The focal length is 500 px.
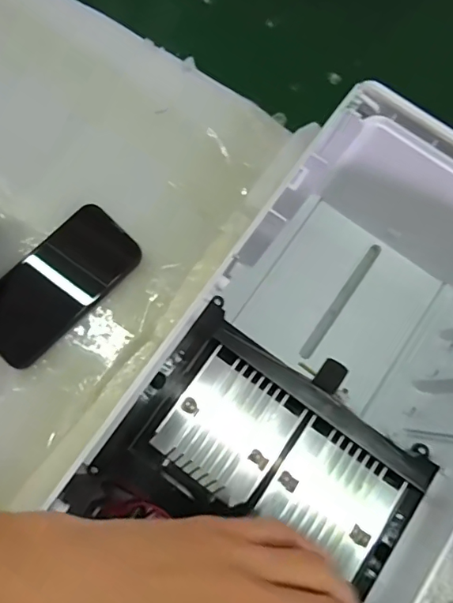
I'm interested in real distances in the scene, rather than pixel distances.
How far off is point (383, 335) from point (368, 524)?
18.7 cm

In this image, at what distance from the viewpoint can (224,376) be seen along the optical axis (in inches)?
12.85

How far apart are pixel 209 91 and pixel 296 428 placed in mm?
337

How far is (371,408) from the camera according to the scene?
443mm

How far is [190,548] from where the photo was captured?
233mm

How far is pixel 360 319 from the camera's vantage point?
46.3 cm

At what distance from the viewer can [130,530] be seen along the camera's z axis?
242 millimetres

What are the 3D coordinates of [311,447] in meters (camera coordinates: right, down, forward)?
(0.049, 0.088, 0.318)

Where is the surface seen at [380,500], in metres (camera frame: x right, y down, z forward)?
(0.090, 0.118, 0.320)

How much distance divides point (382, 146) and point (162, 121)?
214 mm

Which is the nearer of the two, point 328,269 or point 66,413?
point 66,413

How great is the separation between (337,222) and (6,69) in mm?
351

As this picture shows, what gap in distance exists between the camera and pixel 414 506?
0.342m

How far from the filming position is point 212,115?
0.483 meters

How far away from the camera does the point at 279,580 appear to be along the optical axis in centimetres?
23.3

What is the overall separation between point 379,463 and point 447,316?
196 millimetres

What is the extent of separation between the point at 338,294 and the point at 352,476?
0.184 metres

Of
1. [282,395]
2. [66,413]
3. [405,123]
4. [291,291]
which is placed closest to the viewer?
[282,395]

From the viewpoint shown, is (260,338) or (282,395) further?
(260,338)

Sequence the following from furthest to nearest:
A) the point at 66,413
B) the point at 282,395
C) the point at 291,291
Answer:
the point at 291,291, the point at 66,413, the point at 282,395

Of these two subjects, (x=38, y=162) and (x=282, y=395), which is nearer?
(x=282, y=395)

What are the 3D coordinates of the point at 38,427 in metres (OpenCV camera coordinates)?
(-0.158, 0.105, 0.405)

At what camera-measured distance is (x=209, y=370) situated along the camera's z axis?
325 mm
